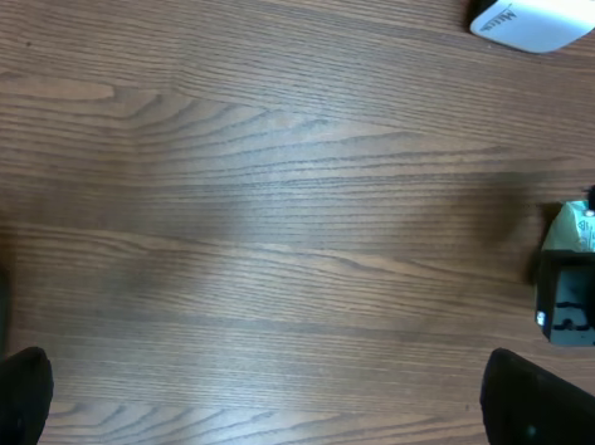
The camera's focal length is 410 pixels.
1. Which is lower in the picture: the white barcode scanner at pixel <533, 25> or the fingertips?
the fingertips
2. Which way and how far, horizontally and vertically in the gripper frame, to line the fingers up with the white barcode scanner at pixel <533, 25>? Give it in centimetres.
right by 23.0 centimetres, then up by 7.5 centimetres
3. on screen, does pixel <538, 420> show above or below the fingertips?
below
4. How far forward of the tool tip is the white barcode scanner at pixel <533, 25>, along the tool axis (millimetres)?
312 millimetres
